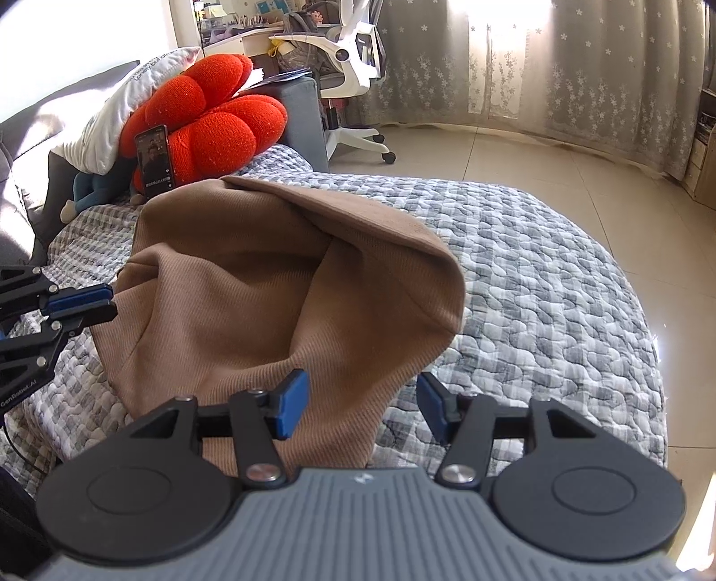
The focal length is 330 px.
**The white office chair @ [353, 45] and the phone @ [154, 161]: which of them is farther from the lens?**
white office chair

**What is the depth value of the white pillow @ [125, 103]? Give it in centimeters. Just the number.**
49.5

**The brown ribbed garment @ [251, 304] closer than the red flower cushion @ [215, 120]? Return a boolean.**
true

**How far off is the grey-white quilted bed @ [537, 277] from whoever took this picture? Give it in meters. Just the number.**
0.300

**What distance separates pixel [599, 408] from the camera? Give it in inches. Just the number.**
7.7

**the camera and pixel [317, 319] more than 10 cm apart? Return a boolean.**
true

